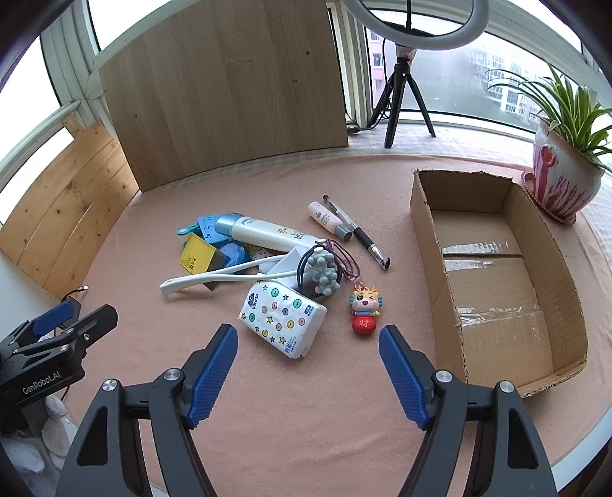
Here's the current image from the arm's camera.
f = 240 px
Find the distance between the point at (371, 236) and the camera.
~284 millimetres.
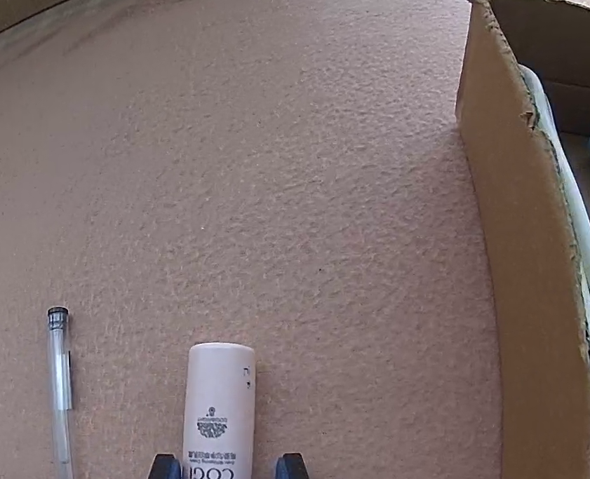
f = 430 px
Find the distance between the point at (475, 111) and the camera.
~138 millimetres.
